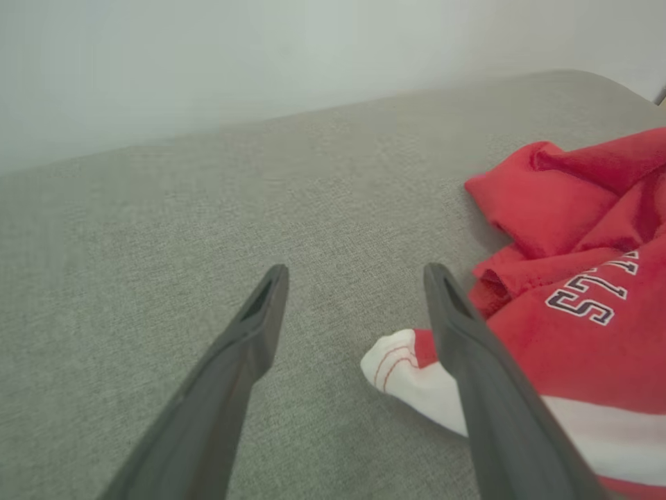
Input: Tell me the distance between the camera and the garment located at (637,306).
Output: 135 mm.
Input: How distant is the garment located at (637,306) from pixel (6,457)?
Output: 271 mm.
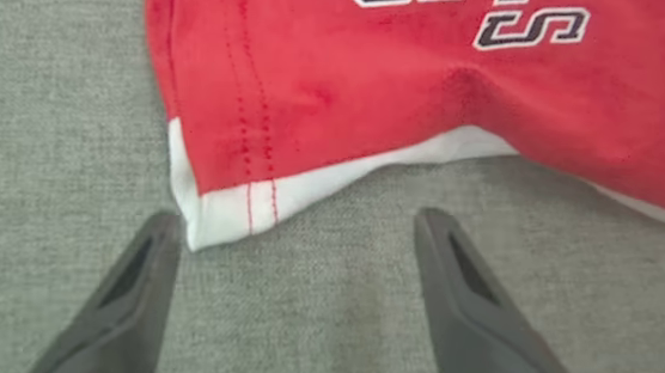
Input: Tell me the distance between the camera and pixel (151,10).
Output: 146 mm.
Input: How distant is pixel (654,127) from the shorts located at (602,54)?
Output: 23 mm.
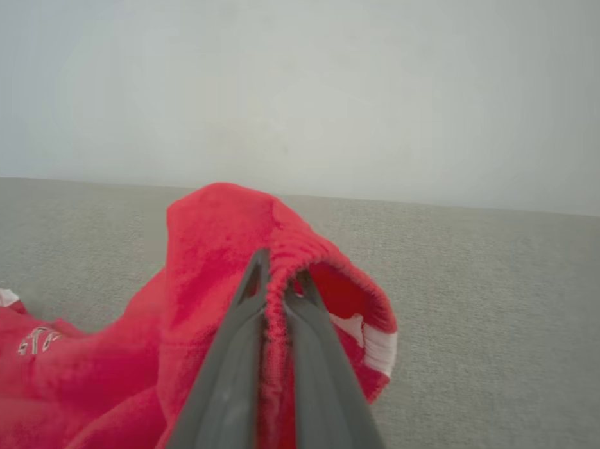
Input: Tell me the distance between the camera and pixel (249,93).
Output: 481 mm.
Input: How distant is pixel (163,111) from pixel (422,111)?
Output: 402 mm.
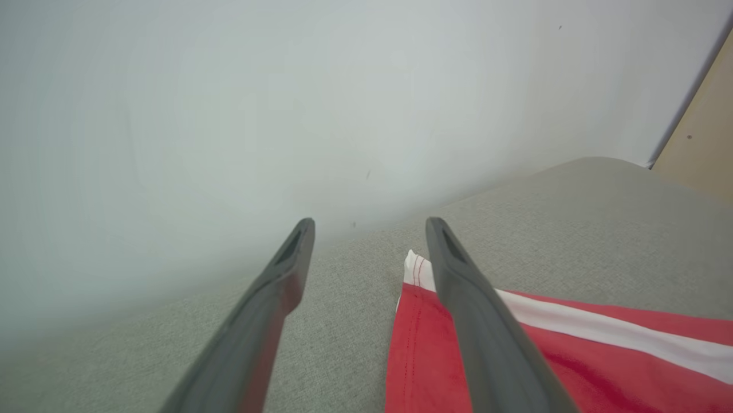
Input: Tell me the distance between the camera and the pale wall located at (229,115).
Output: 317 mm.
Input: How distant is pixel (469,290) from the pale wall located at (229,115)?
Output: 339 mm.
